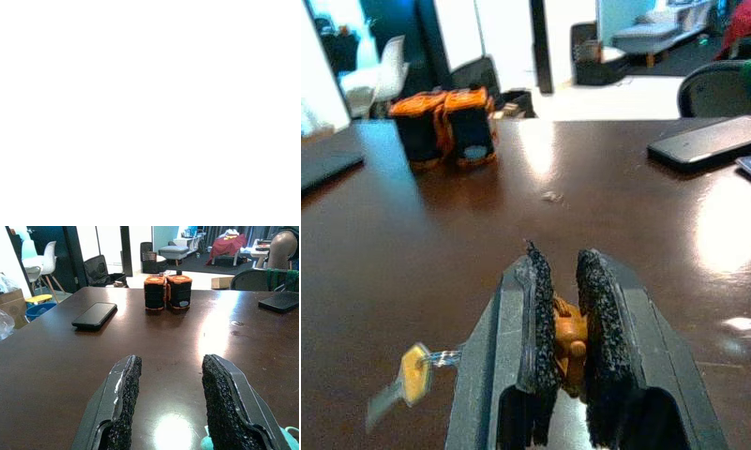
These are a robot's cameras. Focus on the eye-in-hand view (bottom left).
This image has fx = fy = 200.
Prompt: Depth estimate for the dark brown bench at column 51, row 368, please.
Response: The camera is 37.9cm from the dark brown bench at column 51, row 368.

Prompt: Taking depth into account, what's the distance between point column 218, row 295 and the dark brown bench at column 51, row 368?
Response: About 56.6cm apart.

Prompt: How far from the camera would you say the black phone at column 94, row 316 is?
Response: Somewhere near 54.6cm.

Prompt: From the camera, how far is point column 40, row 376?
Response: Roughly 35.9cm from the viewpoint.

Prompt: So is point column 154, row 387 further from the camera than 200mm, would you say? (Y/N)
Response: Y

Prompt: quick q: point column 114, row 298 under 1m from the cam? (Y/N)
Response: Y

